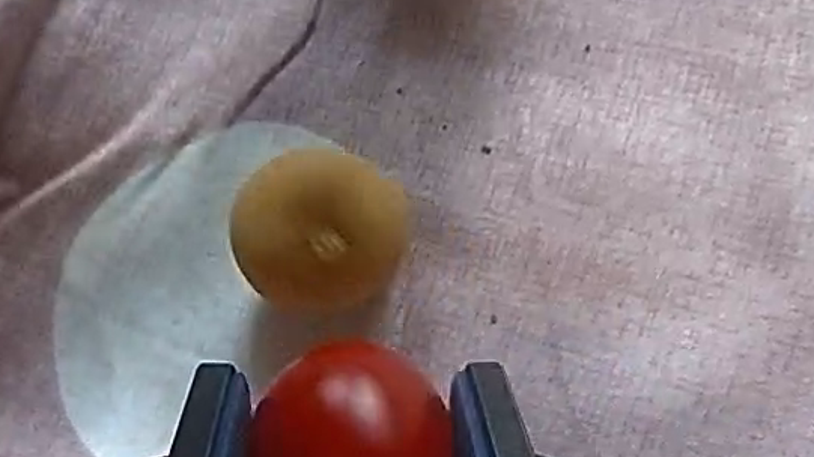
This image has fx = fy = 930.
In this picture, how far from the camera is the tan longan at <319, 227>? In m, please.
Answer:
Roughly 0.135 metres.
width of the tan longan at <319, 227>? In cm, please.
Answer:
Roughly 2.6 centimetres.
